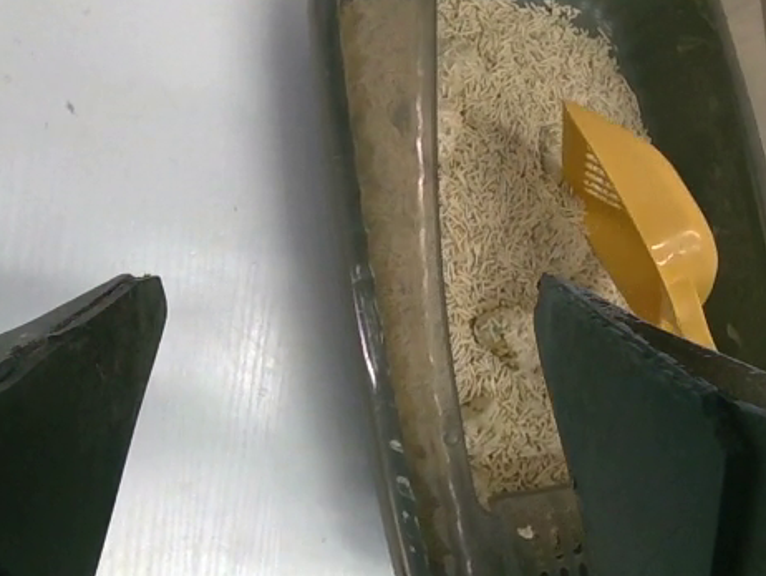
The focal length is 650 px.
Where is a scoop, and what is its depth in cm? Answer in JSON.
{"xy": [640, 221], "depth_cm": 28.7}
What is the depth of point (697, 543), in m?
0.08
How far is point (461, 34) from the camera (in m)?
0.38
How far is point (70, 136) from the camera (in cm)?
29.8
